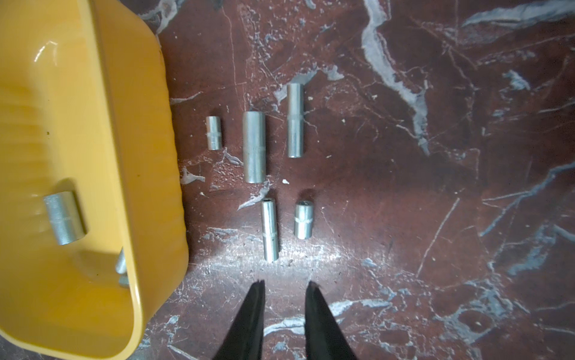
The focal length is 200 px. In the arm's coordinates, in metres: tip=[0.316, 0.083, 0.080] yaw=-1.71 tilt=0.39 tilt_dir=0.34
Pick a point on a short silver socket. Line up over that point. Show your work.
Short silver socket: at (304, 206)
Going straight down, the gripper lands at: (299, 239)
Offset right in the picture ≈ 0.004 m
Offset up in the picture ≈ 0.024 m
Picture right, in the arm's axes = (cos(yaw), sin(yaw)) = (cos(-1.71), sin(-1.71)) = (-0.139, -0.990)
Picture up, in the arm's axes = (-sin(yaw), cos(yaw)) = (0.990, -0.139)
Move = offset right × picture right + offset up × picture up = 0.004 × (-0.139, -0.990) + 0.024 × (0.990, -0.139) = (0.023, -0.007) m
Target = tip + move = (0.316, 0.083) + (0.023, -0.007) = (0.339, 0.076) m
Length of the move = √(0.023² + (-0.007)²) = 0.024 m
Lined up before the move (within 0.02 m)? 0.024 ≥ 0.02, so no
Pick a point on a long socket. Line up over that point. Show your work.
Long socket: at (254, 119)
Going straight down, the gripper lands at: (299, 239)
Offset right in the picture ≈ -0.032 m
Offset up in the picture ≈ 0.082 m
Picture right, in the arm's axes = (cos(yaw), sin(yaw)) = (cos(-1.71), sin(-1.71)) = (-0.139, -0.990)
Picture up, in the arm's axes = (-sin(yaw), cos(yaw)) = (0.990, -0.139)
Move = offset right × picture right + offset up × picture up = -0.032 × (-0.139, -0.990) + 0.082 × (0.990, -0.139) = (0.086, 0.020) m
Target = tip + move = (0.316, 0.083) + (0.086, 0.020) = (0.402, 0.103) m
Length of the move = √(0.086² + 0.020²) = 0.088 m
Lined up before the move (within 0.02 m)? 0.088 ≥ 0.02, so no
